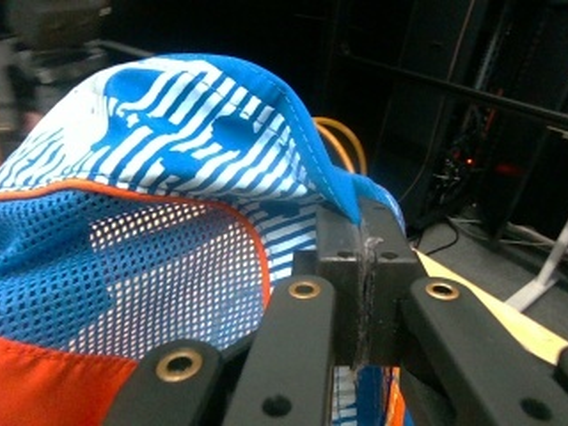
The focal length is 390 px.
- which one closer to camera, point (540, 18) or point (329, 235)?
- Point (329, 235).
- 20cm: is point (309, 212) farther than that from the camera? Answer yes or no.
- No.
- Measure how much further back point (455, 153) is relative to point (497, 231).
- 29cm.
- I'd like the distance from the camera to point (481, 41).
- 176cm.
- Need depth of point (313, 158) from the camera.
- 11cm.
